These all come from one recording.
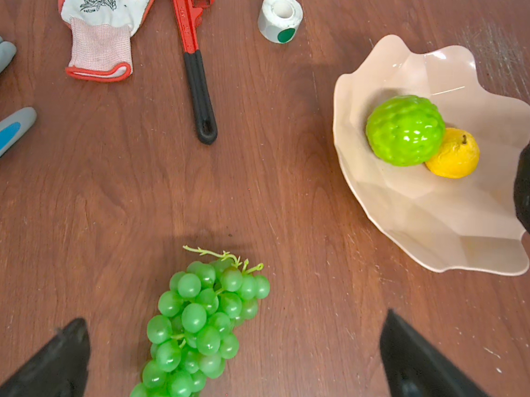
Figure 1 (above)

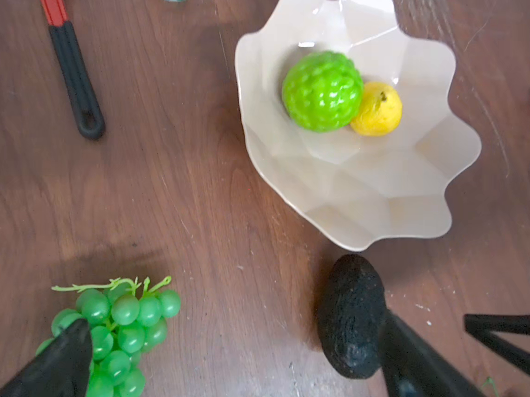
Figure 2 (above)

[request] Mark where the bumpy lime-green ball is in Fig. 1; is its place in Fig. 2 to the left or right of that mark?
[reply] left
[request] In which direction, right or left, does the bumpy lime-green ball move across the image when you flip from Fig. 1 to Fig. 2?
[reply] left
